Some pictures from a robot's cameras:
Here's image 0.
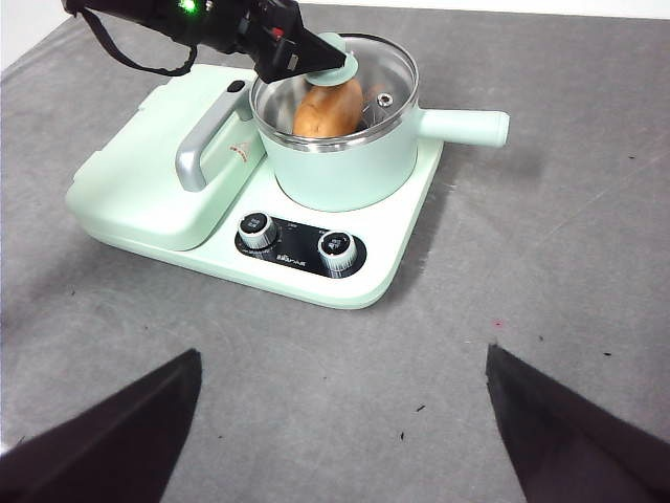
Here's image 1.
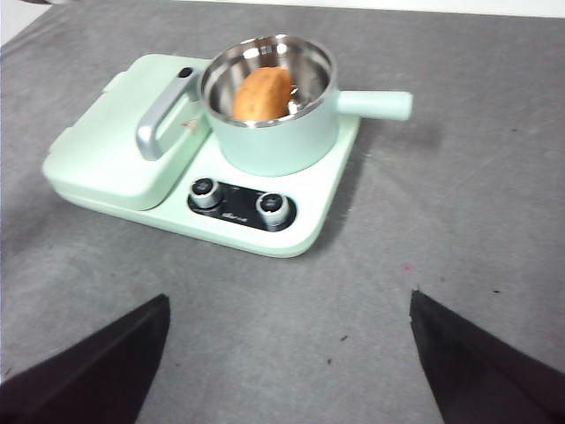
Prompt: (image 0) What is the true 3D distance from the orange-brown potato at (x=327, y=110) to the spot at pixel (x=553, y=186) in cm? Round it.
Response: 26 cm

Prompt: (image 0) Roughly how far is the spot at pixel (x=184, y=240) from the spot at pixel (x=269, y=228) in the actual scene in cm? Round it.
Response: Best guess: 8 cm.

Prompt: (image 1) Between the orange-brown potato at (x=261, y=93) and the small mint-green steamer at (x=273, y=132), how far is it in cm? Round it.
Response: The distance is about 5 cm.

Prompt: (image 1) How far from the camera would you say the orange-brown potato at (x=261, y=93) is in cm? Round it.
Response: The orange-brown potato at (x=261, y=93) sits about 43 cm away.

